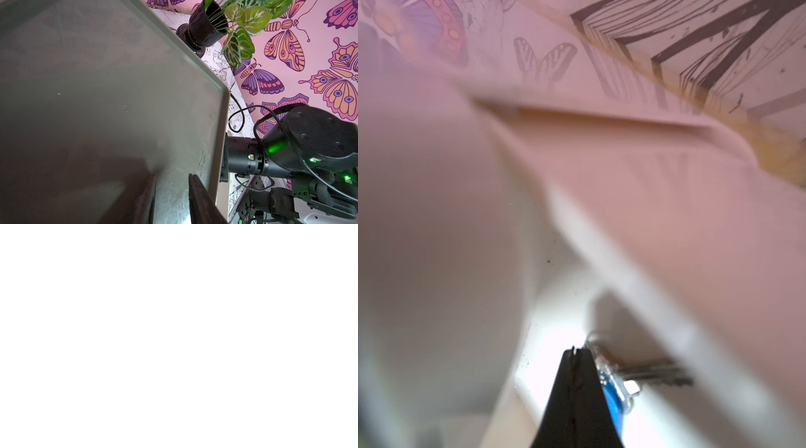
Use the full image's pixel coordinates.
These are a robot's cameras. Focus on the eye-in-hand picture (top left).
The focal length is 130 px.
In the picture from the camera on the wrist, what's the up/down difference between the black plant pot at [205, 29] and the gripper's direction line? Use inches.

up by 4.5 inches

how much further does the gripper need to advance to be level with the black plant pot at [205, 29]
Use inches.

11.0 inches

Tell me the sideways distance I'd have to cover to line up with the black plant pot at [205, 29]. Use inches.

right by 2.9 inches

